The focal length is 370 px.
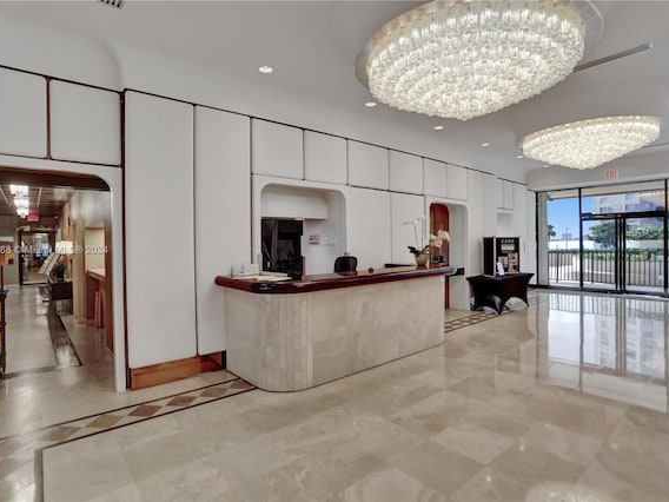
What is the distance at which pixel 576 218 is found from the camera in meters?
11.4

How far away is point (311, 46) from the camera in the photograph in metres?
4.02

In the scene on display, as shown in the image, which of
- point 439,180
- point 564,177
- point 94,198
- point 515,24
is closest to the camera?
point 515,24

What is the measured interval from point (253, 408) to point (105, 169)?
9.60 ft

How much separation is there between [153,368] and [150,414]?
0.84 m

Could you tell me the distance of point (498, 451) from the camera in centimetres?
268

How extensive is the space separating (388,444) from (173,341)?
2742 millimetres

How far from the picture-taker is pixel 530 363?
4645 mm

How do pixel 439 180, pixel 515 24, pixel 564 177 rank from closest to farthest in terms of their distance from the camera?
pixel 515 24 < pixel 439 180 < pixel 564 177

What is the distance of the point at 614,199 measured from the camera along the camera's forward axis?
1079 centimetres

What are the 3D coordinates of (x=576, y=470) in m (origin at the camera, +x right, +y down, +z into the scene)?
(1.60, 1.46, 2.45)

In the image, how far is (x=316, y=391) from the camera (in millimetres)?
3858

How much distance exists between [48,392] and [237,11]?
429cm

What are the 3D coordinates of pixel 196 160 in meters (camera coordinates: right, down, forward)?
(-1.66, -1.08, 4.43)

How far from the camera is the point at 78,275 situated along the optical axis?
743 cm

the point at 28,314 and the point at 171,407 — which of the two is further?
the point at 28,314

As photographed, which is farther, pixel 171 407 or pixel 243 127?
pixel 243 127

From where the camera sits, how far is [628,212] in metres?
10.5

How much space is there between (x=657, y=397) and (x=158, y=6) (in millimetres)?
5983

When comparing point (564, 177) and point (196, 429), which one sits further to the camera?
point (564, 177)

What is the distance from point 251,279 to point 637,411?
391 centimetres

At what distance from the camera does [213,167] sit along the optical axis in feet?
14.9

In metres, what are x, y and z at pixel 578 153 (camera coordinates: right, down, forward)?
(4.08, -1.62, 6.17)
